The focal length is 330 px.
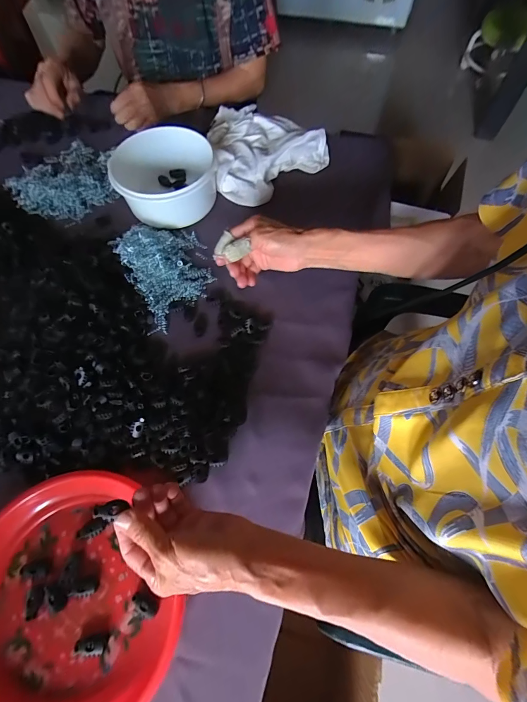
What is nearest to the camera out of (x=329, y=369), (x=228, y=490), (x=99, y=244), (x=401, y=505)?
(x=401, y=505)

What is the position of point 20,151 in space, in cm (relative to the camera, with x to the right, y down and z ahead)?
(-45.9, -37.6, 61.9)

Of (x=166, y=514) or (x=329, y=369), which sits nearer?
(x=166, y=514)

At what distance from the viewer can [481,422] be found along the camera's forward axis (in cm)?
22.1

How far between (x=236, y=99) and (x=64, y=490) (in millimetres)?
807

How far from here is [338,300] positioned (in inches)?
19.02

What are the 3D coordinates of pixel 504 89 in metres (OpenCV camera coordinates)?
(0.901, -0.977, 1.226)

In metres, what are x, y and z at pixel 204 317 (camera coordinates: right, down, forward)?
(-0.086, -0.049, 0.473)

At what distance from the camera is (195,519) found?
0.991ft

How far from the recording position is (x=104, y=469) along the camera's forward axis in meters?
0.37

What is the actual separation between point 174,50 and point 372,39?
209.3 centimetres

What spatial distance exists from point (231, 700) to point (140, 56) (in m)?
1.03

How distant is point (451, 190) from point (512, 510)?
1.09 meters

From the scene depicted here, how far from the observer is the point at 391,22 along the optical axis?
177.9cm

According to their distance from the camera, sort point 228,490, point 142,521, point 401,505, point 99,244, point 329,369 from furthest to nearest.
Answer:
1. point 99,244
2. point 329,369
3. point 228,490
4. point 401,505
5. point 142,521

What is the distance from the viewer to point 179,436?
398 mm

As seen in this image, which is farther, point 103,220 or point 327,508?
point 103,220

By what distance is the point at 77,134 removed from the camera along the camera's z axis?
0.64 meters

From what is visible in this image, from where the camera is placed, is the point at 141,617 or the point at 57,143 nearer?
the point at 141,617

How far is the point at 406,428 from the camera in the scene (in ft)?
1.04

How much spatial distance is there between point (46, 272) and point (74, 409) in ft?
0.68

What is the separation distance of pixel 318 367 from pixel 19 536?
15.51 inches

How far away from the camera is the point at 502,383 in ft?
0.70
